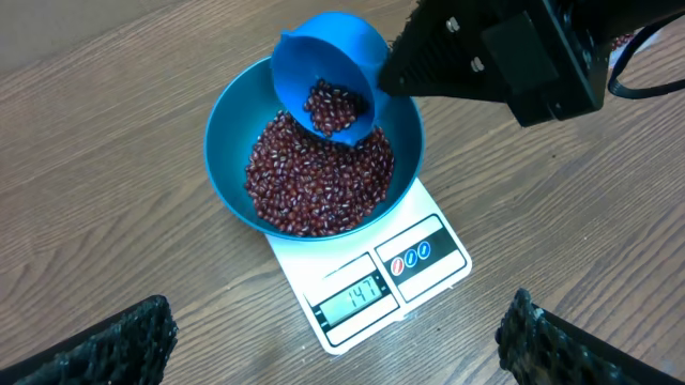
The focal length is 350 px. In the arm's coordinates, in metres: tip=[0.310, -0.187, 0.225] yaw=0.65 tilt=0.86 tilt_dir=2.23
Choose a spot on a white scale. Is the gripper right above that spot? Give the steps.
White scale: pixel (365, 276)
Spot straight below the gripper: (344, 331)
Offset right in the image ~ 0.018 m
Offset up in the image ~ 0.045 m
Image right, in the arm's axes = (cos(yaw), sin(yaw)) = (cos(0.65), sin(0.65)) = (0.796, 0.605)
Image up, in the arm's axes = (-sin(yaw), cos(yaw)) = (-0.605, 0.796)
Move = offset right * image right + offset up * image up = 0.018 * (0.796, 0.605) + 0.045 * (-0.605, 0.796) = (-0.013, 0.047) m
New position = tip + move = (0.310, -0.187) + (-0.013, 0.047) = (0.297, -0.140) m
Distance to move = sqrt((-0.013)**2 + 0.047**2) = 0.049 m
Lined up (within 0.02 m)? 0.049 >= 0.02, so no
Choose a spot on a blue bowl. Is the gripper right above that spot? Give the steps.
Blue bowl: pixel (248, 105)
Spot straight below the gripper: (344, 331)
Offset right in the image ~ -0.085 m
Offset up in the image ~ 0.183 m
Image right, in the arm's axes = (cos(yaw), sin(yaw)) = (cos(0.65), sin(0.65)) = (0.796, 0.605)
Image up, in the arm's axes = (-sin(yaw), cos(yaw)) = (-0.605, 0.796)
Move = offset right * image right + offset up * image up = -0.085 * (0.796, 0.605) + 0.183 * (-0.605, 0.796) = (-0.178, 0.094) m
New position = tip + move = (0.310, -0.187) + (-0.178, 0.094) = (0.132, -0.093) m
Distance to move = sqrt((-0.178)**2 + 0.094**2) = 0.201 m
Lined up (within 0.02 m)? 0.201 >= 0.02, so no
